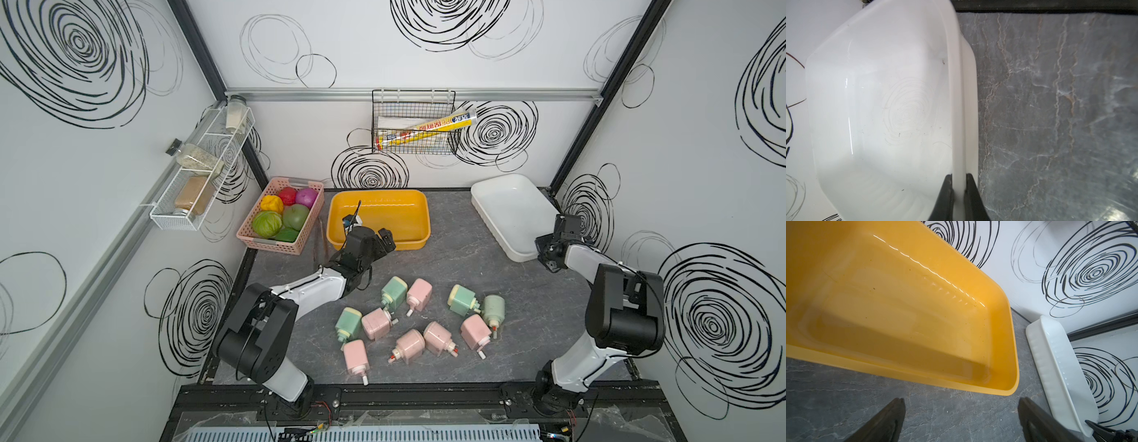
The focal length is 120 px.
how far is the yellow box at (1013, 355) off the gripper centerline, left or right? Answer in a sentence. The left/right displacement of the yellow box at (1013, 355) relative to the tool tip is 10.7 centimetres to the right.
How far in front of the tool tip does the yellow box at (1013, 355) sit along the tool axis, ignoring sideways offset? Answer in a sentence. Counting only the direction the gripper points, the yellow box at (1013, 355) is ahead of the jaw tips by 14.0 centimetres.
